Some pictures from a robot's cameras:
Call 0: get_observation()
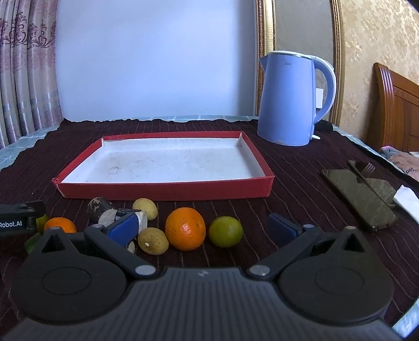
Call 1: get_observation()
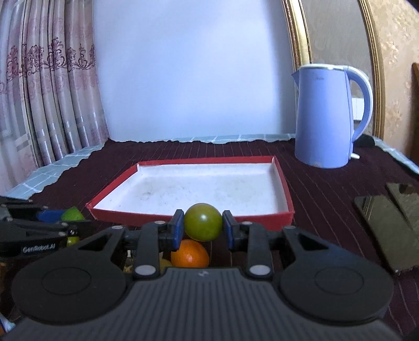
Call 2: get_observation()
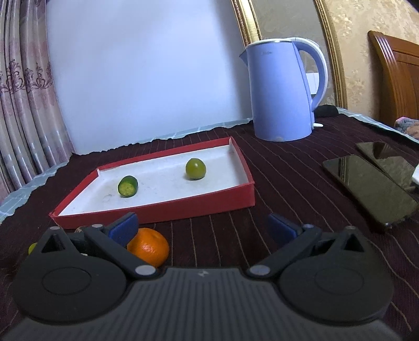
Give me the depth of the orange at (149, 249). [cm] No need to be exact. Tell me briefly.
Around 16 cm.
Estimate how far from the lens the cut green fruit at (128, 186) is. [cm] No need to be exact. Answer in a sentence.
Its depth is about 32 cm.
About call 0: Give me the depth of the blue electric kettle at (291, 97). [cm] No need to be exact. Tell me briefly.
Approximately 41 cm.
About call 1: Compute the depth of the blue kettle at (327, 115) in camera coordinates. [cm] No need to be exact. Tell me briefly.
36 cm, roughly.
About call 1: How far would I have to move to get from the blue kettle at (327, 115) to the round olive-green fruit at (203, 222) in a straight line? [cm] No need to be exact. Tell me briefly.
Around 39 cm, point to point.
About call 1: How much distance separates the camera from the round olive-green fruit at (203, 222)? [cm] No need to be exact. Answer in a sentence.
I'd say 13 cm.
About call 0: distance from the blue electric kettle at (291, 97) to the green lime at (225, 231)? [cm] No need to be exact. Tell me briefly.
Approximately 38 cm.
